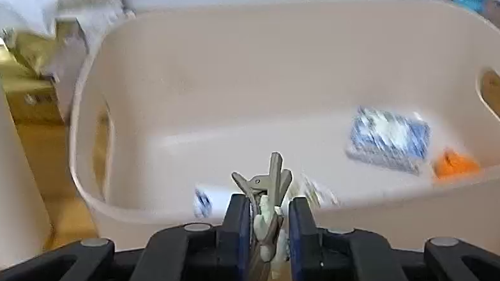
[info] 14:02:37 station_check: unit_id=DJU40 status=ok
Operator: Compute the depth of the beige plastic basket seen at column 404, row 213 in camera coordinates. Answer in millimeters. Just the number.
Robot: 206
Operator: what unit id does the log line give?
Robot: it's DJU40
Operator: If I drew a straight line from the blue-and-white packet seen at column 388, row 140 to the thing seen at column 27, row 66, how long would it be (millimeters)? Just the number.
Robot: 324
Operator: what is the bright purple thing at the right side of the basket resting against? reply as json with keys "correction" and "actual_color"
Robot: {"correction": "the bright thing at the right side of the basket isn't purple", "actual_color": "orange"}
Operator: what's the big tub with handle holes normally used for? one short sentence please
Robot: it's normally used for storing or carrying things around the house.
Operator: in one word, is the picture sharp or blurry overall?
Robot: blurry
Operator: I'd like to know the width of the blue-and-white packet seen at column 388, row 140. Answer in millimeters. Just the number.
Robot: 67
